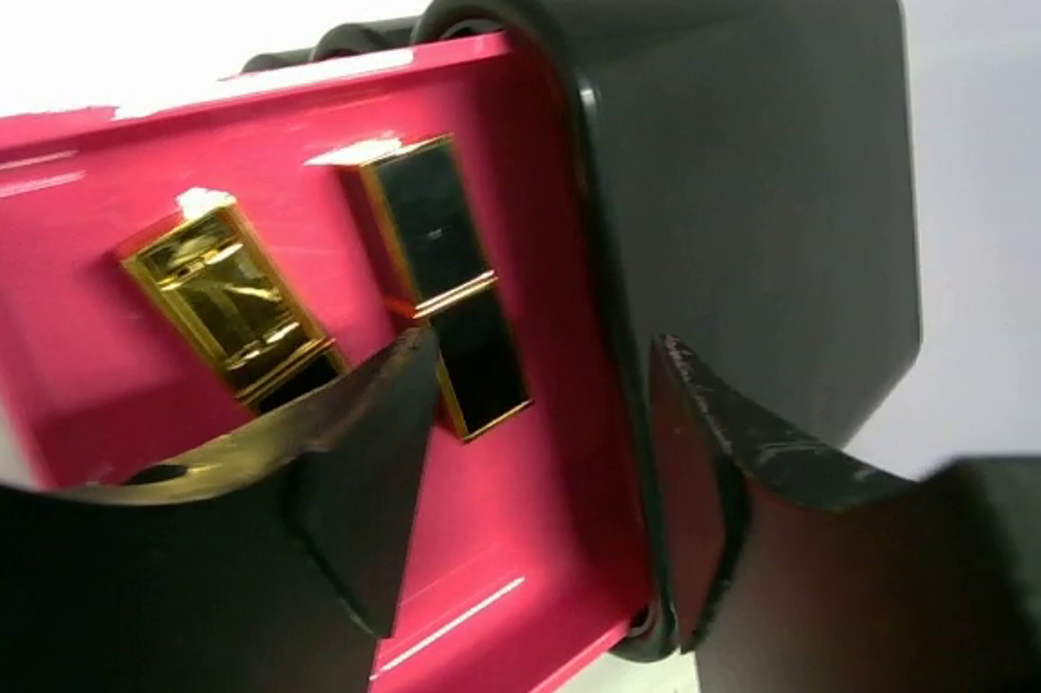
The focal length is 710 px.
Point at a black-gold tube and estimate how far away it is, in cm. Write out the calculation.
Location: (440, 279)
Edge pixels: (394, 154), (490, 425)
Size in the image = sqrt((490 - 394)^2 + (425 - 154)^2) = 288 px
True size ≈ 7.0 cm
Distance = focal length * true size / size in the image = 710 * 7.0 / 288 = 17.3 cm
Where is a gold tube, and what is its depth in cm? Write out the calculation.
Location: (227, 301)
Edge pixels: (184, 338), (277, 273)
Size in the image = sqrt((277 - 184)^2 + (338 - 273)^2) = 113 px
True size ≈ 2.2 cm
Distance = focal length * true size / size in the image = 710 * 2.2 / 113 = 13.8 cm
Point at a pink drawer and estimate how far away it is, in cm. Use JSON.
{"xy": [109, 207], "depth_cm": 13.8}
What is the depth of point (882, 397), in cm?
28.6
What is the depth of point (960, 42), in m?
0.53
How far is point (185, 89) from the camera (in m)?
0.12
